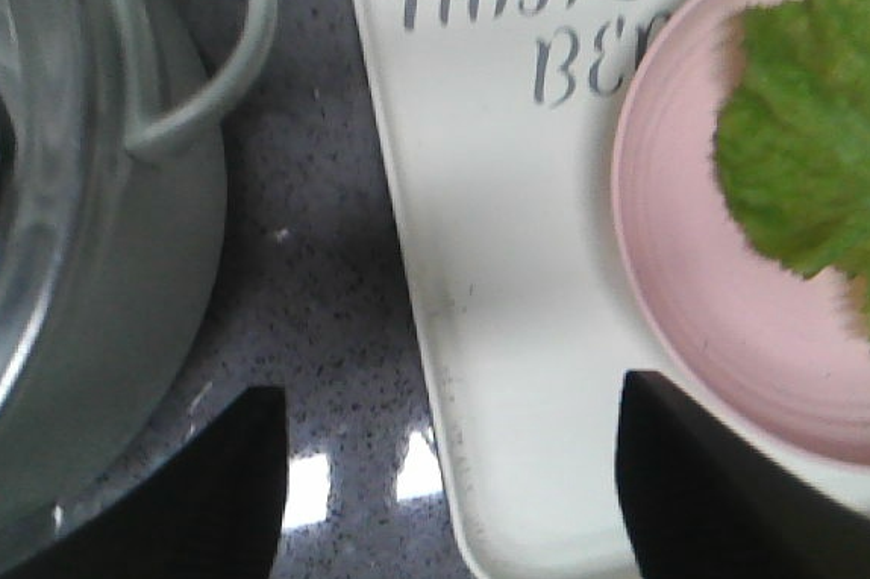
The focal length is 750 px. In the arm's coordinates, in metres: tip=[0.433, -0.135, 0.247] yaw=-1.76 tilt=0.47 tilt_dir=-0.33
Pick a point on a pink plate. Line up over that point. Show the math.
Pink plate: pixel (772, 340)
Where the gripper would land: (406, 357)
Gap right in the picture: about 0.139 m
Gap up in the picture: about 0.007 m
Picture right, in the arm's axes = (cos(yaw), sin(yaw)) = (cos(-1.76), sin(-1.76)) = (-0.188, -0.982)
Picture up, in the arm's axes = (-sin(yaw), cos(yaw)) = (0.982, -0.188)
Move = gap right * picture right + gap up * picture up = 0.139 * (-0.188, -0.982) + 0.007 * (0.982, -0.188) = (-0.019, -0.138) m
Target = tip + move = (0.433, -0.135) + (-0.019, -0.138) = (0.414, -0.273) m
Length of the move = sqrt((-0.019)^2 + (-0.138)^2) = 0.139 m
Lined up before moving (within 0.02 m)? 0.139 >= 0.02, so no
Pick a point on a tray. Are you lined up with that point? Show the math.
Tray: pixel (508, 21)
Where the gripper would land: (406, 357)
Gap right in the picture: about 0.038 m
Gap up in the picture: about 0.127 m
Picture right, in the arm's axes = (cos(yaw), sin(yaw)) = (cos(-1.76), sin(-1.76)) = (-0.188, -0.982)
Picture up, in the arm's axes = (-sin(yaw), cos(yaw)) = (0.982, -0.188)
Move = gap right * picture right + gap up * picture up = 0.038 * (-0.188, -0.982) + 0.127 * (0.982, -0.188) = (0.118, -0.061) m
Target = tip + move = (0.433, -0.135) + (0.118, -0.061) = (0.551, -0.196) m
Length of the move = sqrt(0.118^2 + (-0.061)^2) = 0.133 m
Lined up (within 0.02 m)? 0.133 >= 0.02, so no
